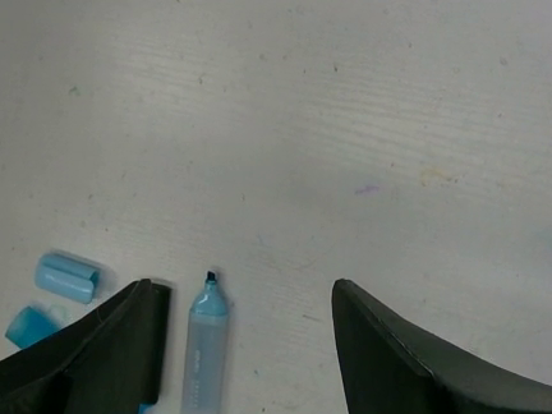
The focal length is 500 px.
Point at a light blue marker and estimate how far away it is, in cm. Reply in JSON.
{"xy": [207, 313], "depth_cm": 30.2}
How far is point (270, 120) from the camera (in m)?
0.300
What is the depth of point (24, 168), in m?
0.338
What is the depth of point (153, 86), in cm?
31.5
